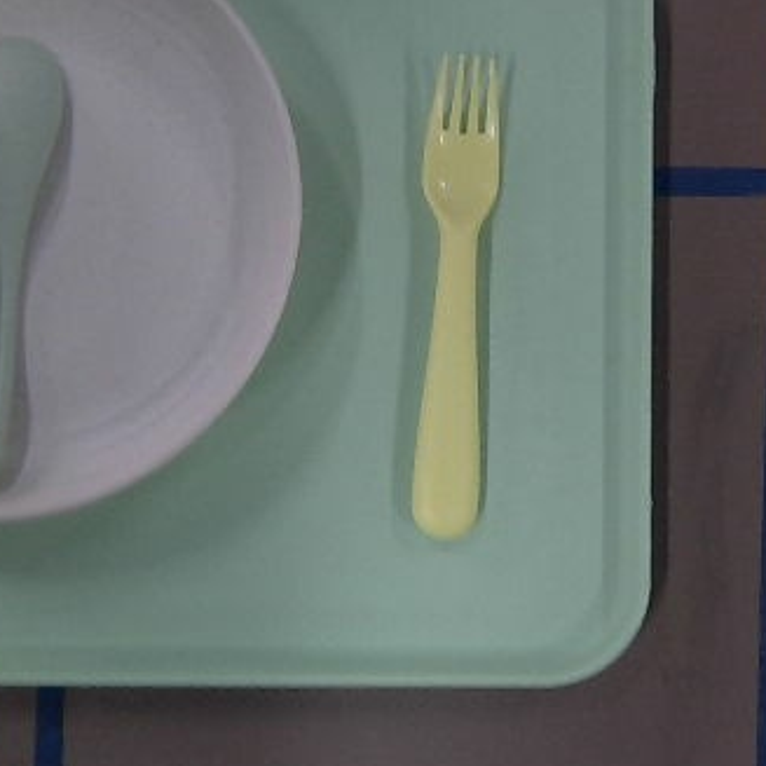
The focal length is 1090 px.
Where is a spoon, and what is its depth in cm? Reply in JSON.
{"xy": [8, 99], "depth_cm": 34.8}
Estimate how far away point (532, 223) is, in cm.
36.2
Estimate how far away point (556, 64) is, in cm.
36.3
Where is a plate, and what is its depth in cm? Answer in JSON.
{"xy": [165, 247], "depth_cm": 36.1}
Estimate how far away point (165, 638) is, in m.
0.363
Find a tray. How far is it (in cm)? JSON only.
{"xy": [270, 563], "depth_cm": 36.2}
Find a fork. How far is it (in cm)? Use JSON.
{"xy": [462, 146], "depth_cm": 36.1}
